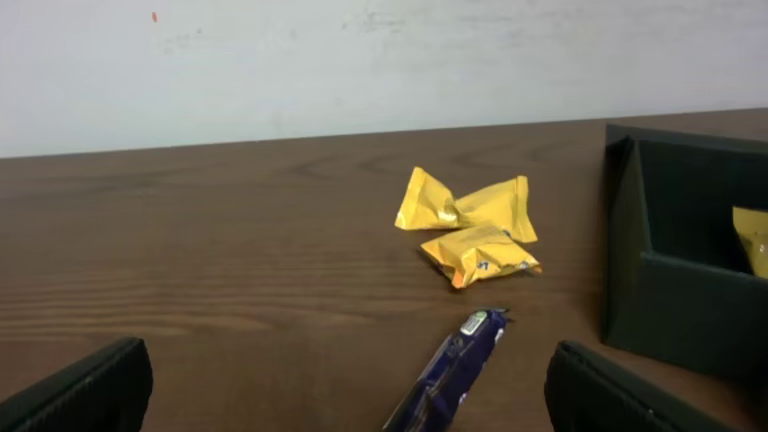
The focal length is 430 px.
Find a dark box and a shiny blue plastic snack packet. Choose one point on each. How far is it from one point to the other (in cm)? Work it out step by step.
Dark box: at (686, 295), depth ~ 23.8 cm
Shiny blue plastic snack packet: at (423, 416), depth ~ 21.6 cm
Difference in the image plane ~ 16.0 cm
Depth difference = 23.8 - 21.6 = 2.2 cm
Straight-line distance = sqrt(difference in the image plane**2 + depth difference**2) = sqrt(16.0**2 + 2.2**2) = 16.2 cm
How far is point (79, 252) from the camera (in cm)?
40.2
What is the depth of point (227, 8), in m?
0.523
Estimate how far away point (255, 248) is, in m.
0.395
